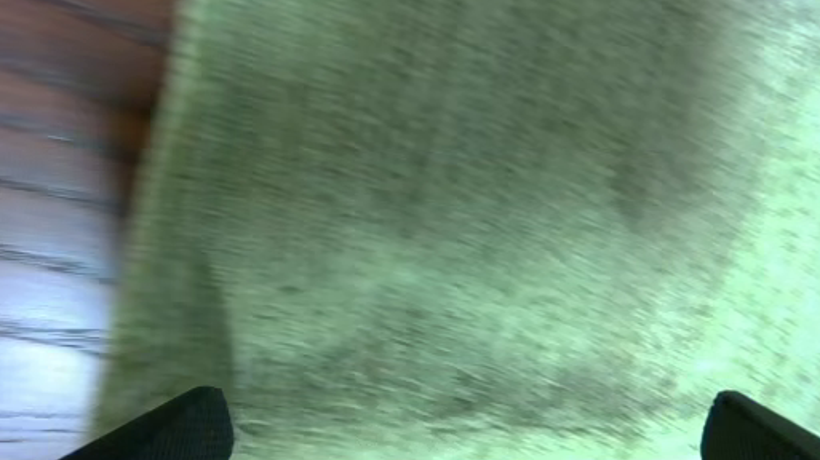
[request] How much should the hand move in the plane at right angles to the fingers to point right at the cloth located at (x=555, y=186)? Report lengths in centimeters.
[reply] Adjust 2.4 cm right and 2.5 cm up.
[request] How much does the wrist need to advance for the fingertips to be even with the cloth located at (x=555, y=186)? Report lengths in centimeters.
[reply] It's 5.2 cm.
